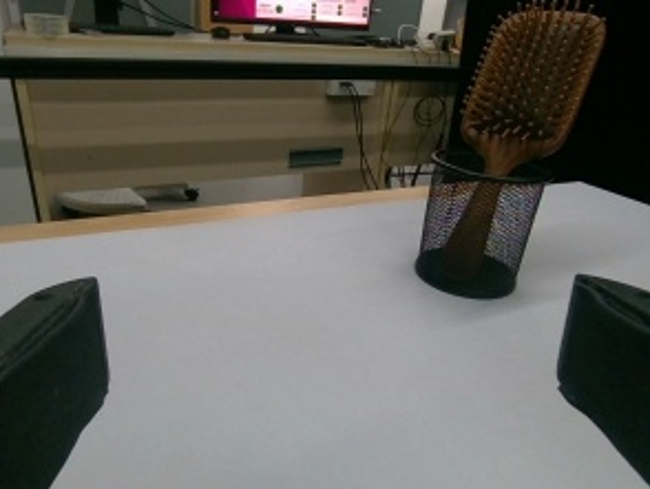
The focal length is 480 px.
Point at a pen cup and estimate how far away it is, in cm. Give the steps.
Position in the image: (480, 204)
Endpoints: (464, 294), (489, 175)
Size in pixels = sqrt((489 - 464)**2 + (294 - 175)**2) = 122 px
Real size ~ 9.4 cm
Depth = focal length * real size / size in pixels = 480 * 9.4 / 122 = 37.0 cm
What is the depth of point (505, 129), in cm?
37.0
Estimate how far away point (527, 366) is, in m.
0.299
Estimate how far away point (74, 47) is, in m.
1.220
